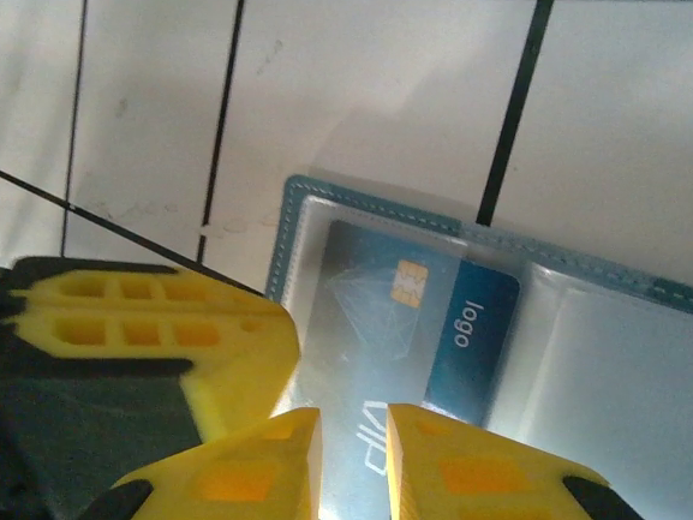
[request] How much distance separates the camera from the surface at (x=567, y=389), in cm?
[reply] About 10.3 cm.
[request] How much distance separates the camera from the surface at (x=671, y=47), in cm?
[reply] About 9.5 cm.
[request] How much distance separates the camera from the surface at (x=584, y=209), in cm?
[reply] About 10.6 cm.
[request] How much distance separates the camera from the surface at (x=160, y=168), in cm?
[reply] About 18.7 cm.
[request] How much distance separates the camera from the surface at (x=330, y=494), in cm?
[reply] About 14.2 cm.
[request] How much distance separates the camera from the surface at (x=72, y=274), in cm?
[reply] About 12.1 cm.
